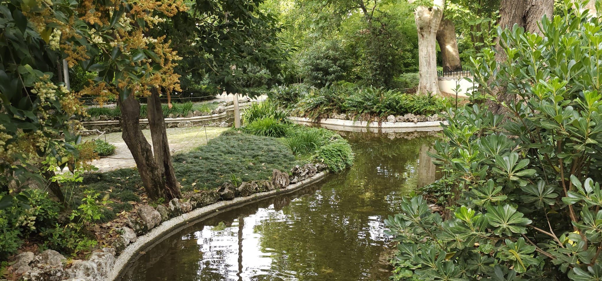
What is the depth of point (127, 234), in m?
5.754
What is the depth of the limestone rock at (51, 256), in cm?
443.8
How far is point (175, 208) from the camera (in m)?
6.914
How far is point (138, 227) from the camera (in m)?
6.062
